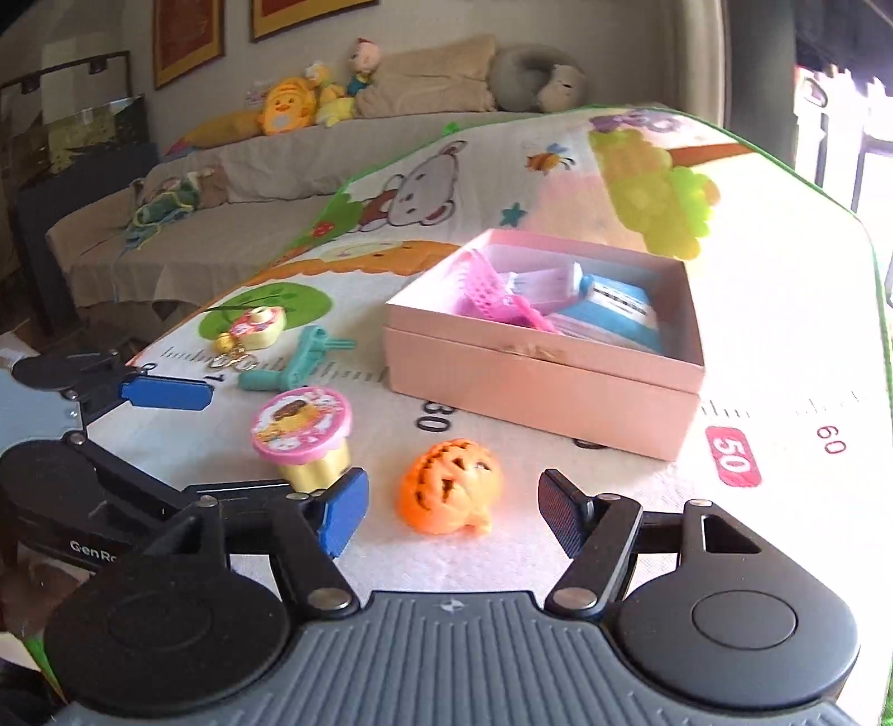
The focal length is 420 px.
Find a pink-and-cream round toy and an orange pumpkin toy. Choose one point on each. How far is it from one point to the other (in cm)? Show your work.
Pink-and-cream round toy: pixel (302, 429), depth ≈ 20.1 cm
Orange pumpkin toy: pixel (451, 487), depth ≈ 19.3 cm
Offset in the image plane ≈ 8.0 cm
Depth offset = 20.1 − 19.3 = 0.8 cm
Total distance = √(offset in the image plane² + depth offset²) = √(8.0² + 0.8²) = 8.0 cm
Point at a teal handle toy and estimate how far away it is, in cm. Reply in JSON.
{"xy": [314, 341], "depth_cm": 31.6}
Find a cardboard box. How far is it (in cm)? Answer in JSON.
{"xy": [628, 399], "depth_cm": 21.8}
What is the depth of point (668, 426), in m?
0.215
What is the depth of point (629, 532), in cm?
7.4
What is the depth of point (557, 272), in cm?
35.5
